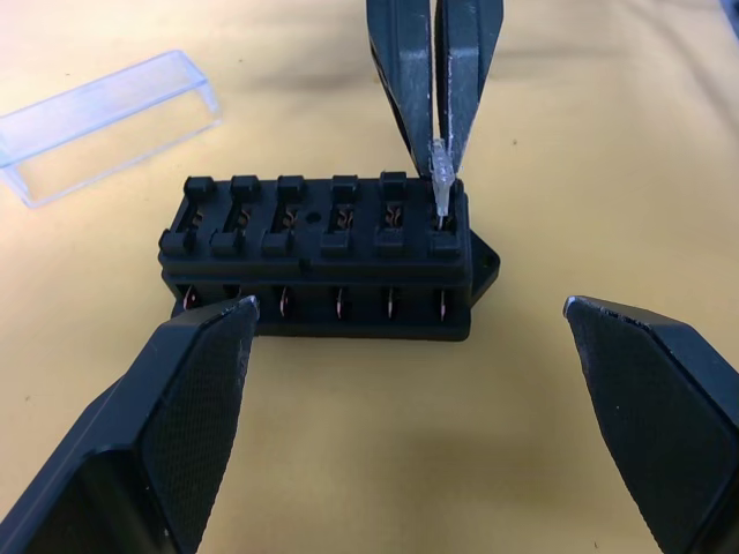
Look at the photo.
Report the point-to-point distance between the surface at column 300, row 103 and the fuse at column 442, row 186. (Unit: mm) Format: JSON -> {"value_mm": 130}
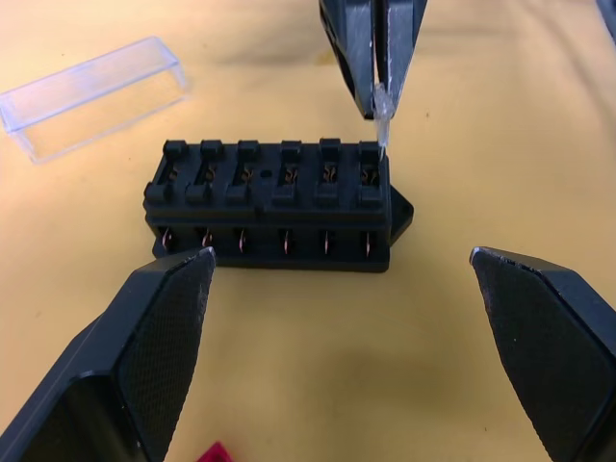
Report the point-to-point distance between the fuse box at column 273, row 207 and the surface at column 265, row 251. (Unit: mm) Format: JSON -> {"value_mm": 21}
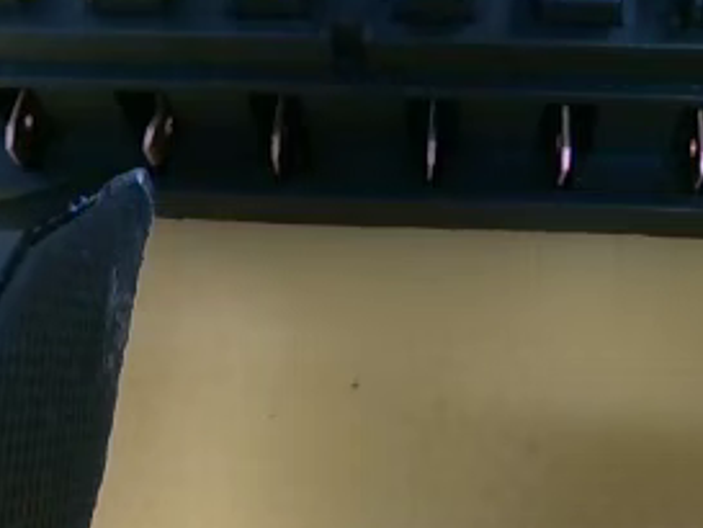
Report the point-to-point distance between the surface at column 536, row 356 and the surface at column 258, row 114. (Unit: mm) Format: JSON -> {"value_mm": 40}
